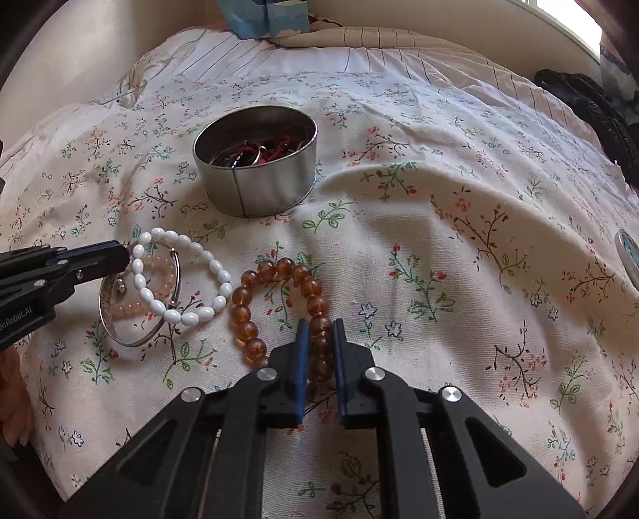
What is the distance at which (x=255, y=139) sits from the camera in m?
0.205

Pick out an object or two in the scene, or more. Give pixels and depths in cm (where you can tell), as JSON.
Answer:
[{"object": "silver bangle", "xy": [135, 339]}, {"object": "amber bead bracelet", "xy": [255, 303]}, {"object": "pale pink bead bracelet", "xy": [159, 267]}, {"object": "white bead bracelet", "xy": [179, 279]}, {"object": "round metal tin", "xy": [260, 184], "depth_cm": 15.7}, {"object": "blue box", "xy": [265, 15]}]

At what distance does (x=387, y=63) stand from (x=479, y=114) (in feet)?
1.029

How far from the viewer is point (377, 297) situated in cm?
13.2

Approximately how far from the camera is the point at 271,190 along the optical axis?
16.5 cm

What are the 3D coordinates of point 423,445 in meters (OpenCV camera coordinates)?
(0.026, 0.045, 0.047)

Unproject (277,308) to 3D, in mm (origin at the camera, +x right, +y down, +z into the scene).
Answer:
(-24, 22, 135)

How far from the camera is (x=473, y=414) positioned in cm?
5.5

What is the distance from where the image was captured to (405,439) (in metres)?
0.050

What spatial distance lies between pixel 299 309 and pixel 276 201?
0.086 m

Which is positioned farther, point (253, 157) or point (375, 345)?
point (253, 157)

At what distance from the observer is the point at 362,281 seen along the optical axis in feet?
0.449

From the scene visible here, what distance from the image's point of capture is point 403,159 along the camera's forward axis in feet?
0.574

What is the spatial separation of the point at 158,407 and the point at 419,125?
11.64 inches

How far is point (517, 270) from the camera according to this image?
12.9cm

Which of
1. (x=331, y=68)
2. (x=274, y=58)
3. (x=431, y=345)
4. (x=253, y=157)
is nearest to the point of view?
(x=431, y=345)

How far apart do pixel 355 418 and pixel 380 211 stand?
0.436ft

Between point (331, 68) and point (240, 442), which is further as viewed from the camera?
point (331, 68)
